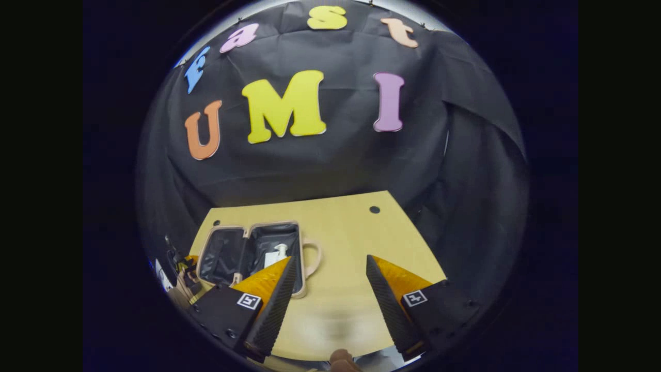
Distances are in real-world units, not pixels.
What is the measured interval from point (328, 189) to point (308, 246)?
34.7cm

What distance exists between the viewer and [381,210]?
0.756 meters

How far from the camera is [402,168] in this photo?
80.5 cm

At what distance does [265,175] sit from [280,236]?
33.4 centimetres

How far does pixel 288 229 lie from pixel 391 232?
418 mm

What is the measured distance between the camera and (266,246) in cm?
56.1

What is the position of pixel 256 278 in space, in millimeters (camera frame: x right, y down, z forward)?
(-60, 80, 102)

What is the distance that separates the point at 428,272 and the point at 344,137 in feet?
2.263

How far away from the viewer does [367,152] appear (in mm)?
719

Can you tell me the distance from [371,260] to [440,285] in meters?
0.076

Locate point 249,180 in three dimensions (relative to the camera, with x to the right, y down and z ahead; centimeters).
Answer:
(-41.6, -5.3, 73.7)

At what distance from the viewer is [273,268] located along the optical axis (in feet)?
0.400

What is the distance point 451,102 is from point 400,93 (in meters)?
0.372

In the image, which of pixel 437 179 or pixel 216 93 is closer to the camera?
pixel 216 93

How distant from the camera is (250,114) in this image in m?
0.565

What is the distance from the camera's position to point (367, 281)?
1.440 feet

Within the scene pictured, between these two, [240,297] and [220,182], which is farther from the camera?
[220,182]

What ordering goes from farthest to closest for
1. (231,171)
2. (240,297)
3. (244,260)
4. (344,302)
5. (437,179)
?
1. (437,179)
2. (231,171)
3. (244,260)
4. (344,302)
5. (240,297)

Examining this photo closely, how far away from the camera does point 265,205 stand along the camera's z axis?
81.3 centimetres

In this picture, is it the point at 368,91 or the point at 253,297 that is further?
the point at 368,91

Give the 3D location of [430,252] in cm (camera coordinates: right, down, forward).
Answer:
(38.6, 28.3, 51.2)

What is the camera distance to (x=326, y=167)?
0.741 meters

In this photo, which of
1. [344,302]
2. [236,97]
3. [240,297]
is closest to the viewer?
[240,297]
